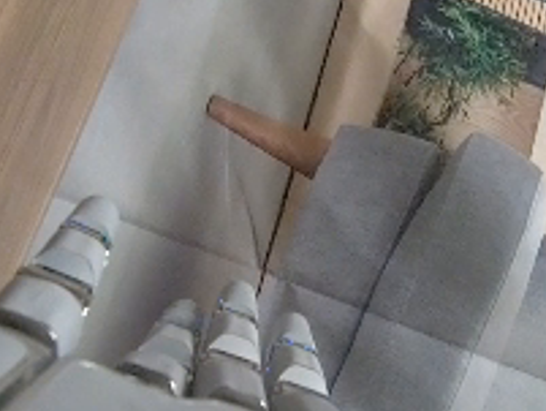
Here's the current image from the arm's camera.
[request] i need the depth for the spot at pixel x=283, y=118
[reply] 50.8 centimeters
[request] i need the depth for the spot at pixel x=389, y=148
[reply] 48.5 centimeters
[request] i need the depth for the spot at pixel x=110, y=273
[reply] 49.5 centimeters
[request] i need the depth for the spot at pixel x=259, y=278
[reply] 51.0 centimeters
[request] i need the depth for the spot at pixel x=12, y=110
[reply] 36.1 centimeters
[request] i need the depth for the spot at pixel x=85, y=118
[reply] 49.2 centimeters
